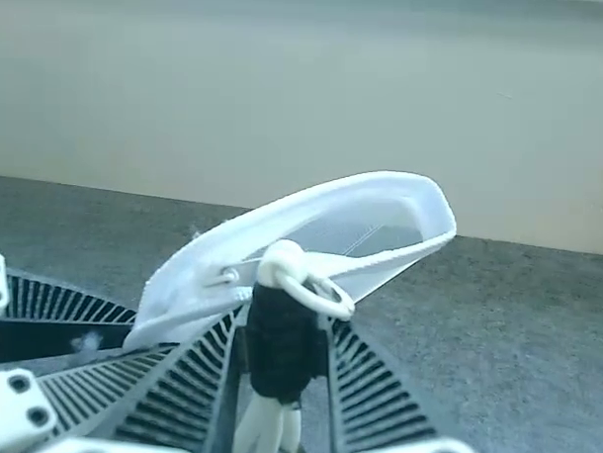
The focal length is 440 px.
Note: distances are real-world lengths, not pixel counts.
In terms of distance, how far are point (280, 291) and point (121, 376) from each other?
0.082 metres

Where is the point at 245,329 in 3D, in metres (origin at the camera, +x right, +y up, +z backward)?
(-0.015, -0.027, -0.118)

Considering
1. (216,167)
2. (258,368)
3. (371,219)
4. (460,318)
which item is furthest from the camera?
(216,167)

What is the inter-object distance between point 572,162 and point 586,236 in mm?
95

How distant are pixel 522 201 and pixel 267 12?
1.072 feet

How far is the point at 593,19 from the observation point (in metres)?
0.393

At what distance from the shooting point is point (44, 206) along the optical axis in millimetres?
517

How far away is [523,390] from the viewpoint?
328 millimetres

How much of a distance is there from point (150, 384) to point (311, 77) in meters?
0.401

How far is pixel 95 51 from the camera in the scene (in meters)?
0.460

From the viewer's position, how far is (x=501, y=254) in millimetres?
484

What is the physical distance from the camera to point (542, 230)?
0.494m

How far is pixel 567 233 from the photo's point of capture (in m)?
0.492

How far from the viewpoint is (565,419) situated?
307 millimetres

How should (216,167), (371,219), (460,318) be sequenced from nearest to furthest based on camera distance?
(371,219) < (460,318) < (216,167)

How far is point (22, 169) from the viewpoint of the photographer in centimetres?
55.2

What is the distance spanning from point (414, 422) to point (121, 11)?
1.546 ft

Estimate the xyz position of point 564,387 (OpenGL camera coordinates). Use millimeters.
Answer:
(199, -121, -332)

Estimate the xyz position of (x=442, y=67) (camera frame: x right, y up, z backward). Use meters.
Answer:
(0.135, 0.152, -0.427)

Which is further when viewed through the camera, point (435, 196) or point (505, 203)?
point (505, 203)

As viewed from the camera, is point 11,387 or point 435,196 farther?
point 435,196

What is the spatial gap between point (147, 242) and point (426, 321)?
286 mm

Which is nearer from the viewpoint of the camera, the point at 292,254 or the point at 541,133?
the point at 292,254
